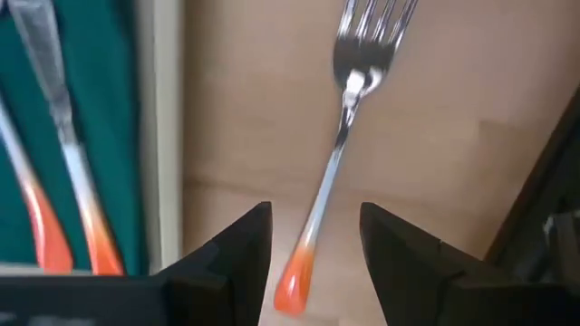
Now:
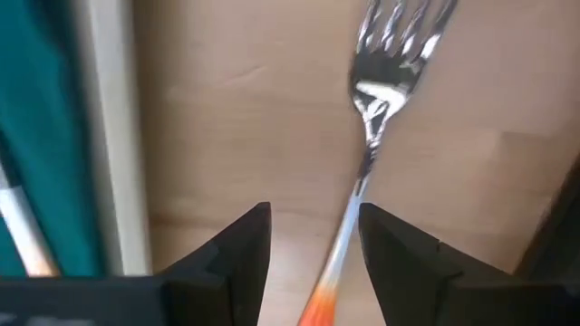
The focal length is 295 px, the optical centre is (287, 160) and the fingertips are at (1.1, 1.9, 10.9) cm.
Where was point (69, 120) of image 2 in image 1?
[128, 95]
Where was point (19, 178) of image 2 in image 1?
[82, 138]
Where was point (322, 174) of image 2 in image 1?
[306, 142]
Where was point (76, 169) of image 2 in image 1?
[128, 133]
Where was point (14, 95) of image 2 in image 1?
[88, 71]
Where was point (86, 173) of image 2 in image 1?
[136, 137]
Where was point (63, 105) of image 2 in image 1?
[124, 82]
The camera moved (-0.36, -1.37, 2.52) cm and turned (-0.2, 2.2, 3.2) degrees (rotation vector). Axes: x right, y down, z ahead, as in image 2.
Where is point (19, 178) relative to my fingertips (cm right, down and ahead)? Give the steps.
In image 1: (82, 138)
Lens distortion: small
Corrected for the turn = (82, 138) rotated by (0.2, -2.2, -3.2) degrees = (64, 148)
Parallax in x = 64 - 19 = 45 px
Pixels from centre = 64 - 287 = -223 px
Depth = (focal length * move right - pixels from centre * move ahead) / parallax = (295 * (-0.36) - (-223) * 2.52) / 45 = (-106.2 - (-561.96)) / 45 = 455.76 / 45 = 10.1 cm
Right of the camera = (x - centre x) * depth / focal length = (19 - 287) * 10.1 / 295 = -9.2 cm
Down from the camera = (y - centre y) * depth / focal length = (178 - 160) * 10.1 / 295 = 0.6 cm
Offset = (right, down, depth) - fingertips = (-9.2, 0.6, 10.1) - (1.1, 1.9, 10.9) = (-10.3, -1.3, -0.8) cm
Between the fingers? no
